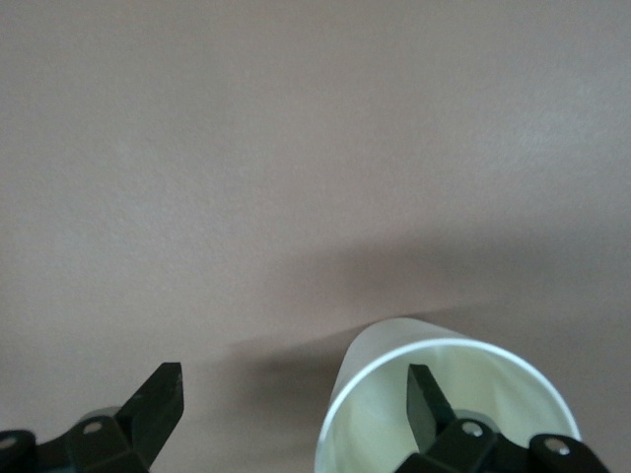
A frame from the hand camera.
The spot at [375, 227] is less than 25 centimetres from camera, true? yes
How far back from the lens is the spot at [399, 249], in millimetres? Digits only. 192
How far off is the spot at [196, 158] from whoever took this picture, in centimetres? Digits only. 19.5
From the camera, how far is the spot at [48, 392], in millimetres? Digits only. 197
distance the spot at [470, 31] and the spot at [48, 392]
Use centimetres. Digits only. 28.6
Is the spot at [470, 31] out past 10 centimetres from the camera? yes
